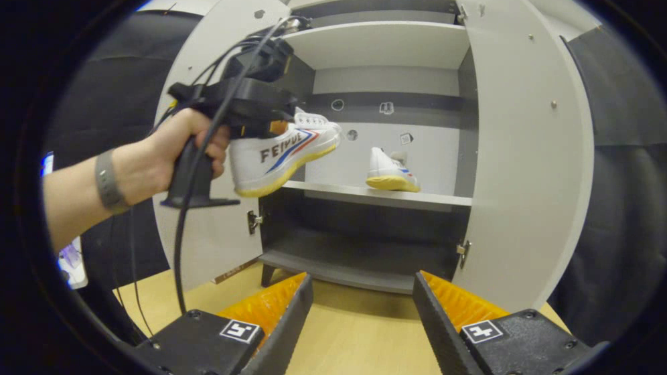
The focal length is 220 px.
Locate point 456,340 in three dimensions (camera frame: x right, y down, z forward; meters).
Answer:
(0.047, 0.072, 0.054)

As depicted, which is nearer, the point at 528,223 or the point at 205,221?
the point at 528,223

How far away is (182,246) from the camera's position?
0.290 m

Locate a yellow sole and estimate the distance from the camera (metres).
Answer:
(391,183), 0.344 metres

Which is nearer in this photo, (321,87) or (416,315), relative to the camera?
(416,315)

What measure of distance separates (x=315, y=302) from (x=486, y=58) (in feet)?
2.216

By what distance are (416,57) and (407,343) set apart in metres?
0.839

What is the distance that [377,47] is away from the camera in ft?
1.589

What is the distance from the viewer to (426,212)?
0.581m

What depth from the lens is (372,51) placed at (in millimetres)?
514

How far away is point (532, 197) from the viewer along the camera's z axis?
138 mm

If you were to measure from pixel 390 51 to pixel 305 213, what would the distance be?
2.147 ft

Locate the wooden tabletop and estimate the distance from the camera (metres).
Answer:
(352, 356), 0.275 metres

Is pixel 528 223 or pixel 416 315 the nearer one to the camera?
pixel 528 223

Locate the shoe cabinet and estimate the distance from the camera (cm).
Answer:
(386,48), 48.1 cm

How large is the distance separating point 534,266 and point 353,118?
65.1 centimetres

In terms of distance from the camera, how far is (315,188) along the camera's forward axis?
425 millimetres

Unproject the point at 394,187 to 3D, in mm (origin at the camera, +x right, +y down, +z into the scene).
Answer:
(104, 0, 354)

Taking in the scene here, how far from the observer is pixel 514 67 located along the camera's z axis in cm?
14.1

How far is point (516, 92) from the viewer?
15.4cm
